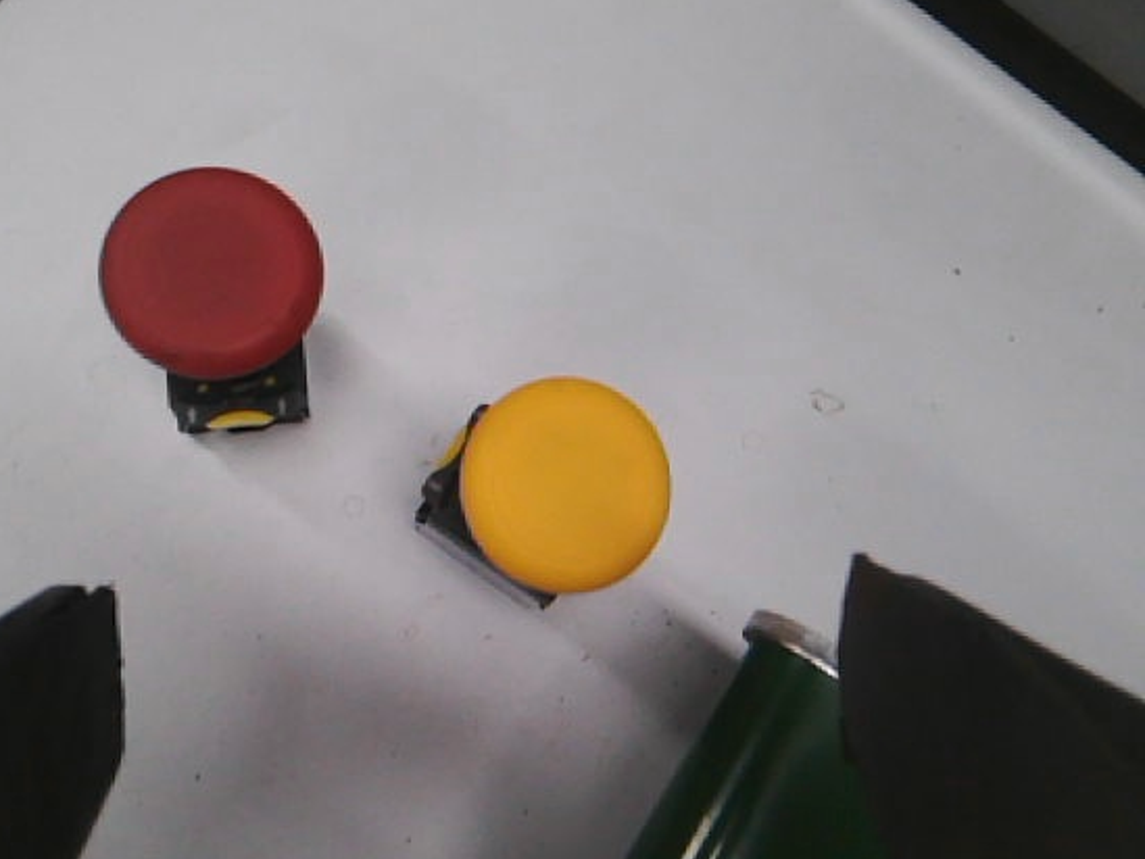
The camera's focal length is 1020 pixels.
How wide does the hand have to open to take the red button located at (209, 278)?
roughly 3.8 cm

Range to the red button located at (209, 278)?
Somewhere near 18.1 cm.

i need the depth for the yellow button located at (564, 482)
Approximately 18.2 cm.

